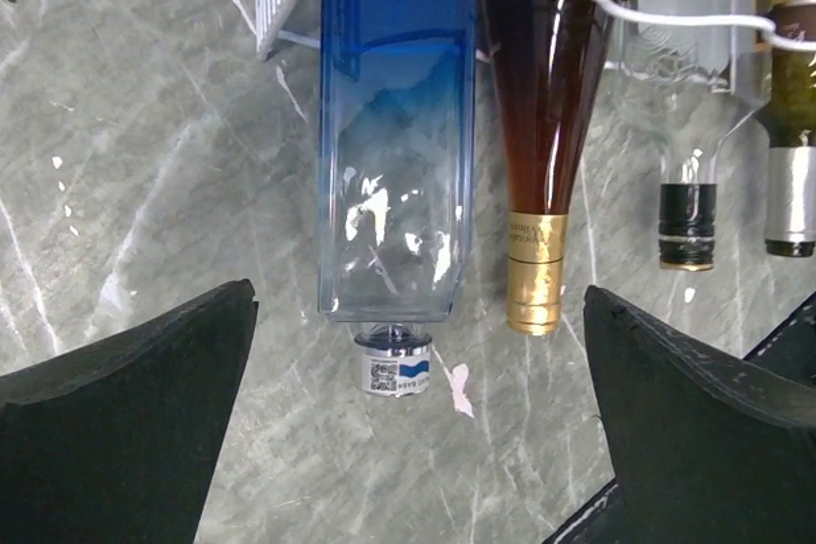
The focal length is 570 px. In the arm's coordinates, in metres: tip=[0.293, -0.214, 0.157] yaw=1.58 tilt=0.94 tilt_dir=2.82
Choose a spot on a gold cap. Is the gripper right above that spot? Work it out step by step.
Gold cap: pixel (538, 230)
Going straight down, the gripper lands at: (344, 272)
Error right in the image ≈ 0.103 m
Error up in the image ≈ 0.016 m
Image right, in the arm's axes = (cos(yaw), sin(yaw)) = (cos(1.58), sin(1.58)) = (-0.009, 1.000)
Image up, in the arm's axes = (-sin(yaw), cos(yaw)) = (-1.000, -0.009)
Move = error right × image right + error up × image up = 0.103 × (-0.009, 1.000) + 0.016 × (-1.000, -0.009) = (-0.017, 0.103) m
Goal = tip + move = (0.293, -0.214) + (-0.017, 0.103) = (0.276, -0.111) m
Length of the move = √((-0.017)² + 0.103²) = 0.104 m
Lined up (within 0.02 m)? 0.104 ≥ 0.02, so no
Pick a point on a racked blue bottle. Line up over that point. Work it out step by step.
Racked blue bottle: pixel (398, 28)
Going straight down, the gripper lands at: (344, 272)
Error right in the image ≈ 0.017 m
Error up in the image ≈ 0.093 m
Image right, in the arm's axes = (cos(yaw), sin(yaw)) = (cos(1.58), sin(1.58)) = (-0.009, 1.000)
Image up, in the arm's axes = (-sin(yaw), cos(yaw)) = (-1.000, -0.009)
Move = error right × image right + error up × image up = 0.017 × (-0.009, 1.000) + 0.093 × (-1.000, -0.009) = (-0.093, 0.016) m
Goal = tip + move = (0.293, -0.214) + (-0.093, 0.016) = (0.200, -0.198) m
Length of the move = √((-0.093)² + 0.016²) = 0.094 m
Lined up before the move (within 0.02 m)? 0.094 ≥ 0.02, so no
